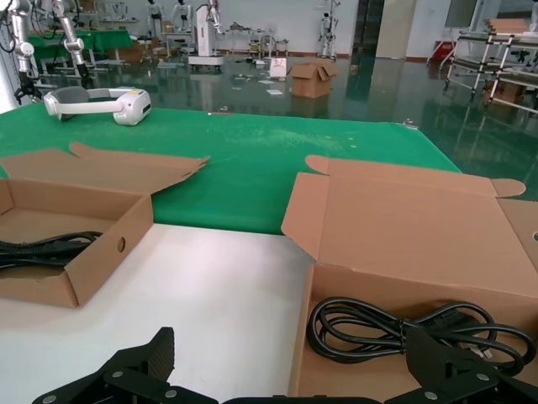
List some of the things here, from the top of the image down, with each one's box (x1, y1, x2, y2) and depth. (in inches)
- closed cardboard box: [162, 20, 174, 33]; 218.2 in
- metal rack: [443, 32, 514, 101]; 143.5 in
- metal rack: [488, 35, 538, 114]; 144.0 in
- white paper bag: [270, 58, 287, 77]; 169.8 in
- closed cardboard box: [289, 59, 340, 98]; 137.3 in
- white VR headset: [43, 87, 151, 125]; 31.8 in
- open cardboard box: [0, 143, 208, 306]; 19.4 in
- open cardboard box: [282, 156, 538, 401]; 14.5 in
- black power cable: [0, 231, 102, 270]; 15.2 in
- black power cable: [306, 297, 536, 376]; 12.2 in

